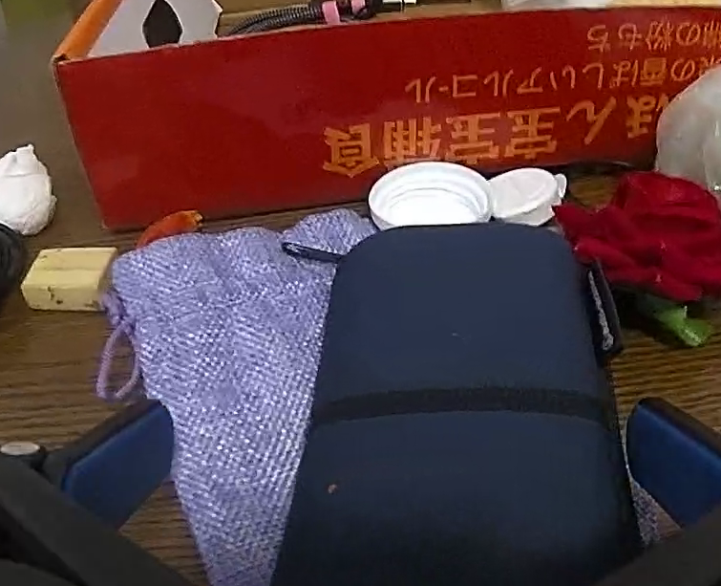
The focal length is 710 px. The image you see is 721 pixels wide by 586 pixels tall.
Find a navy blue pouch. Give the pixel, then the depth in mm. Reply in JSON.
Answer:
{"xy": [463, 402], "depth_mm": 150}

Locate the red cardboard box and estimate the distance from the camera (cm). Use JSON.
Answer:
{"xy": [463, 123], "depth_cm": 24.5}

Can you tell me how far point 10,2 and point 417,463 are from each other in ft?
2.072

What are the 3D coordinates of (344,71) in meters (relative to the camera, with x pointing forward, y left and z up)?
(0.226, 0.006, 0.072)

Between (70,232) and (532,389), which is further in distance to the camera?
(70,232)

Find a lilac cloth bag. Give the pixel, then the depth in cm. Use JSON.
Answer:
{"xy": [225, 336], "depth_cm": 19.4}

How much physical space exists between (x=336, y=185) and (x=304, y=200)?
1.3 centimetres

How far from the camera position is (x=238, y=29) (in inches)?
15.05

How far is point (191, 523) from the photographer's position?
0.530 ft

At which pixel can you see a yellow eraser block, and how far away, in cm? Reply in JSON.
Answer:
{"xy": [68, 278], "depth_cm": 22.8}

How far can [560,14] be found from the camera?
0.715 feet

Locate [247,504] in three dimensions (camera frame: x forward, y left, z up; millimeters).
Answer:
(162, 27, -50)

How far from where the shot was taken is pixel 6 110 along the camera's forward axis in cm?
37.5

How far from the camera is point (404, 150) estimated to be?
0.250m

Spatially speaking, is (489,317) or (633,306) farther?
(633,306)

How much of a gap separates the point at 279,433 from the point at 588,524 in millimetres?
78

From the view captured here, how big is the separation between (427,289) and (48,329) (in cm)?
13.5

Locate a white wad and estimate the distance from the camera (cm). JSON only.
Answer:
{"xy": [16, 190], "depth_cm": 26.1}

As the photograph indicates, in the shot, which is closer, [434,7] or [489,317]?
[489,317]

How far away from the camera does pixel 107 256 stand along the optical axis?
0.235m

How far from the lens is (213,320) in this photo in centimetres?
19.6

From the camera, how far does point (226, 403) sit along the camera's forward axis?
179mm
